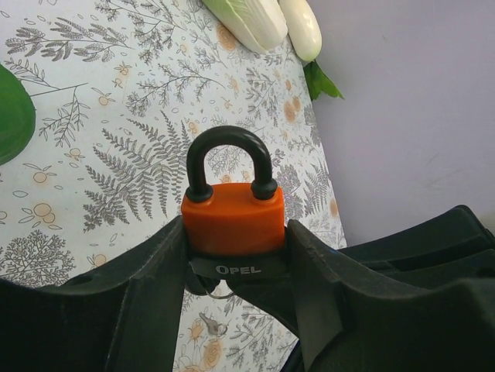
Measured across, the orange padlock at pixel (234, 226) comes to 4.1 centimetres.
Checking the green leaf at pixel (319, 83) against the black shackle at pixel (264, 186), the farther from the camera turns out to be the green leaf.
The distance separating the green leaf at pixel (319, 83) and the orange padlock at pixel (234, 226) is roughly 57.0 centimetres.
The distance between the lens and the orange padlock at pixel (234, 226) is 12.1 centimetres.
